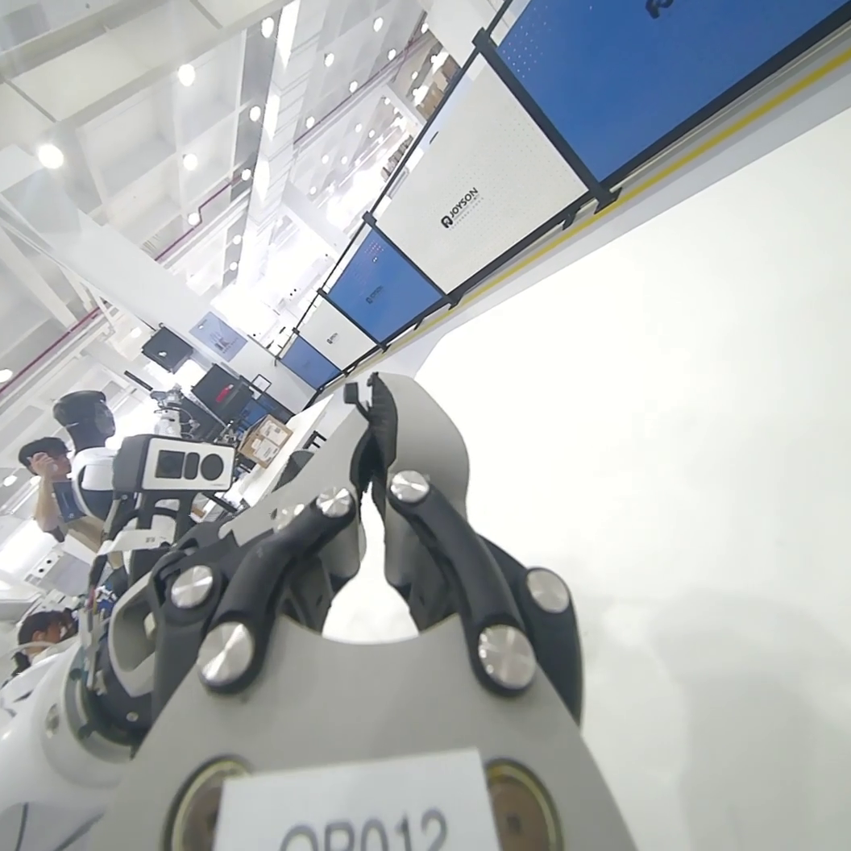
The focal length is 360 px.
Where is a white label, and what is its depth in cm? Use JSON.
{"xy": [429, 802], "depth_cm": 4.3}
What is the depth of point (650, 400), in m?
0.256
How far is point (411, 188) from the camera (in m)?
2.239
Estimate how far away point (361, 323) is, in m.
3.395
